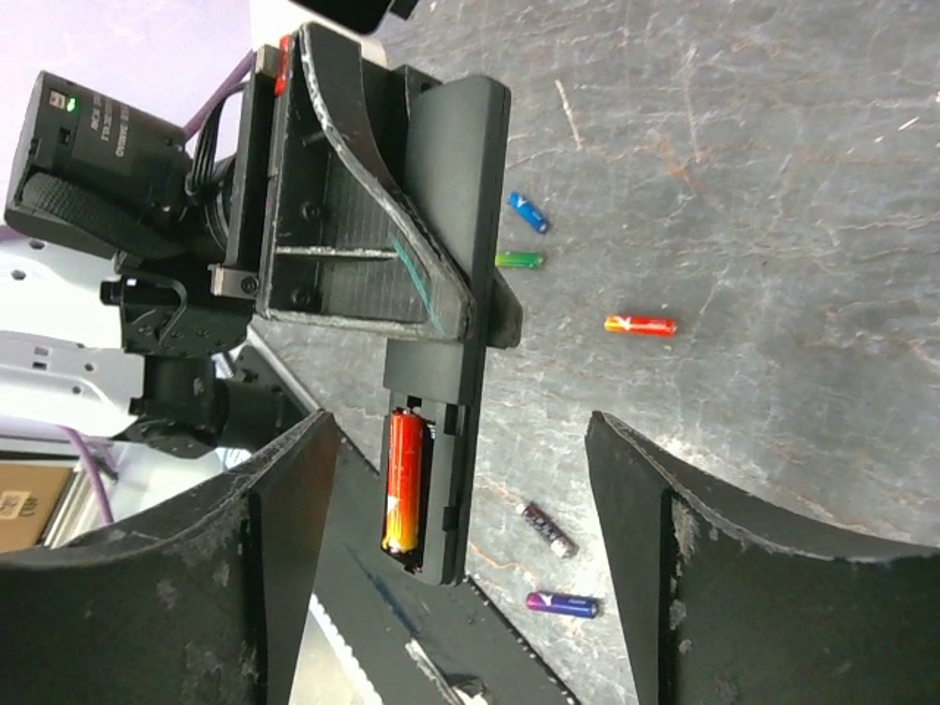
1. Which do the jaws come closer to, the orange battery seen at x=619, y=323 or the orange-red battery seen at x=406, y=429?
My pick is the orange-red battery.
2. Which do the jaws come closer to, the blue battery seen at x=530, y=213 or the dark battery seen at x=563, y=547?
My pick is the dark battery.
